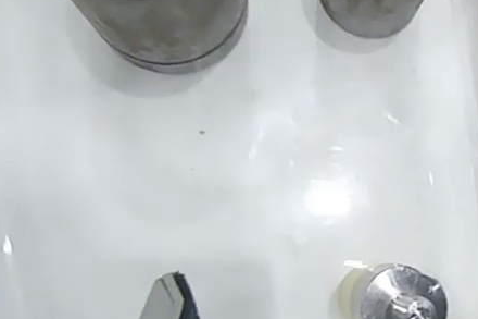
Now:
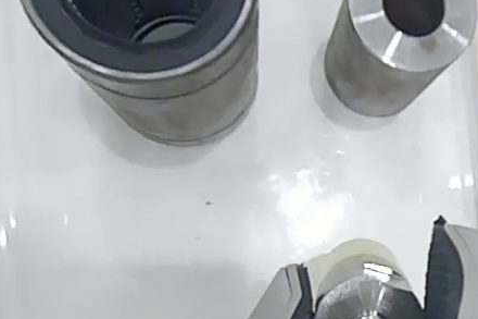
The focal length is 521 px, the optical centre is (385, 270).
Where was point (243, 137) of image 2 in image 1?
[236, 63]
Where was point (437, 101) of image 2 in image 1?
[436, 20]
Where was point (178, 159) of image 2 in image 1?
[169, 88]
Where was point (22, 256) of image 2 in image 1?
[15, 192]
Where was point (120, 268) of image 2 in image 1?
[114, 202]
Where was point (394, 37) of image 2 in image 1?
out of view
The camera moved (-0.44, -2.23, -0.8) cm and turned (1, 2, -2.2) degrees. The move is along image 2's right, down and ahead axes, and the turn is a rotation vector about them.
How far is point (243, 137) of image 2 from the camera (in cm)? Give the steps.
In image 1: (236, 63)
Lens distortion: small
Without the rotation = (236, 63) rotated by (-1, -2, 2.2) degrees = (225, 65)
Parallax in y = 65 − 137 = -72 px
Pixels from centre = 65 − 270 = -205 px
Depth = (focal length × move down − pixels from centre × move ahead) / parallax = (521 × (-2.23) − (-205) × (-0.8)) / (-72) = (-1161.83 − 164) / (-72) = -1325.83 / (-72) = 18.4 cm
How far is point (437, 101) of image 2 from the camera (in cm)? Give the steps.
In image 1: (436, 20)
Lens distortion: small
Without the rotation = (436, 20) rotated by (-1, -2, 2.2) degrees = (427, 34)
Parallax in y = 34 − 101 = -67 px
Pixels from centre = 34 − 270 = -236 px
Depth = (focal length × move down − pixels from centre × move ahead) / parallax = (521 × (-2.23) − (-236) × (-0.8)) / (-67) = (-1161.83 − 188.8) / (-67) = -1350.63 / (-67) = 20.2 cm
